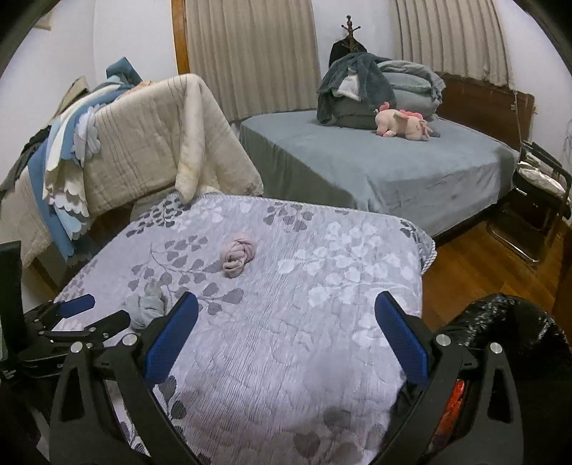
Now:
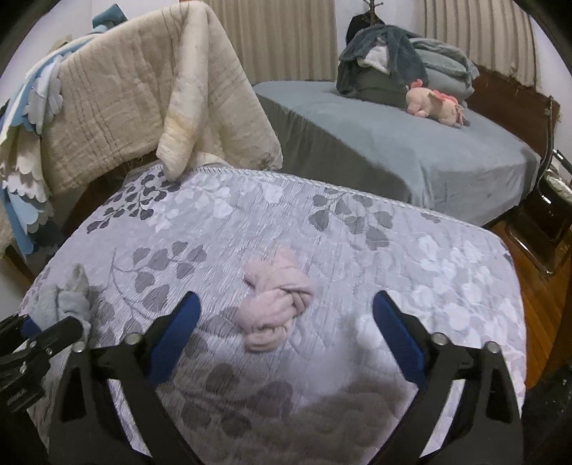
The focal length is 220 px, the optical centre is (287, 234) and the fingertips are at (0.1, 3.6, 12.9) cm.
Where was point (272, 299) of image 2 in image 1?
[232, 246]
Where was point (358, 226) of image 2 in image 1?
[290, 220]
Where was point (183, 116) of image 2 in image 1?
[191, 163]
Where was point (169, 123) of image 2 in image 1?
[182, 167]
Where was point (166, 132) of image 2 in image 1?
[180, 173]
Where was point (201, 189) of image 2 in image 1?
[204, 208]
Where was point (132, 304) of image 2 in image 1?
[165, 266]
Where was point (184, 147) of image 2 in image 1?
[192, 182]
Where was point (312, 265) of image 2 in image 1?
[261, 240]
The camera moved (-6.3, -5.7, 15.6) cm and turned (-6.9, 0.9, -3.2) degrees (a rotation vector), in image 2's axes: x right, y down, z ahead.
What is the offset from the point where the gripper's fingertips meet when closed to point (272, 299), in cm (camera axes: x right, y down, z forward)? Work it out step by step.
In image 1: (232, 246)
Lens distortion: small
With the camera's turn undone = (232, 246) rotated by (6.9, -0.9, 3.2) degrees = (228, 216)
Disparity in y = 216 − 299 = -83 px
Pixels from centre = 216 − 234 = -18 px
Depth = (focal length × move down − pixels from centre × move ahead) ÷ disparity = (220 × (-5.7) − (-18) × 15.6) ÷ (-83) = (-1254 − (-280.8)) ÷ (-83) = -973.2 ÷ (-83) = 11.7 cm
Right of the camera = (x − centre x) × depth ÷ focal length = (272 − 287) × 11.7 ÷ 220 = -0.8 cm
Down from the camera = (y − centre y) × depth ÷ focal length = (299 − 234) × 11.7 ÷ 220 = 3.5 cm
From the fingertips = (right, down, depth) − fingertips = (-0.8, 3.5, 11.7) − (0.1, 3.6, 12.9) = (-0.9, -0.1, -1.2) cm
Between the fingers? yes
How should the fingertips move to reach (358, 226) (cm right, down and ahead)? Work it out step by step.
In image 1: (290, 220)
Lens distortion: small
With the camera's turn undone = (290, 220) rotated by (6.9, -0.9, 3.2) degrees = (288, 193)
Disparity in x = 288 − 358 = -70 px
Pixels from centre = 288 − 287 = 1 px
Depth = (focal length × move right − pixels from centre × move ahead) ÷ disparity = (220 × (-6.3) − 1 × 15.6) ÷ (-70) = (-1386 − 15.6) ÷ (-70) = -1401.6 ÷ (-70) = 20.0 cm
Right of the camera ≈ 6.7 cm
Down from the camera ≈ -0.8 cm
From the fingertips = (right, down, depth) − fingertips = (6.7, -0.8, 20.0) − (0.1, 3.6, 12.9) = (6.6, -4.4, 7.1) cm
Between the fingers? no
